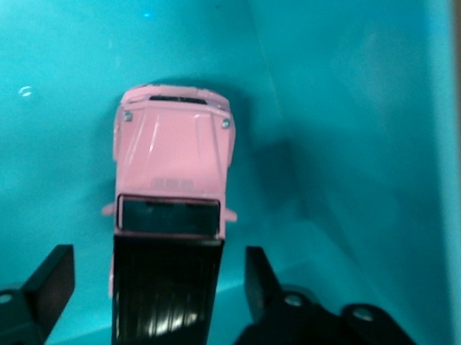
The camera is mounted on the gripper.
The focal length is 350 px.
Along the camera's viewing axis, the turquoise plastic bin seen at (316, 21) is 10.2 cm out.
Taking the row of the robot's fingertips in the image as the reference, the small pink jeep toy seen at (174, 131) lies above it.
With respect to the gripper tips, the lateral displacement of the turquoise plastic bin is 4.9 cm to the right.
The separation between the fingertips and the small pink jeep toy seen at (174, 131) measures 6.6 cm.
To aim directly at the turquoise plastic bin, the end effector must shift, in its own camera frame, up.
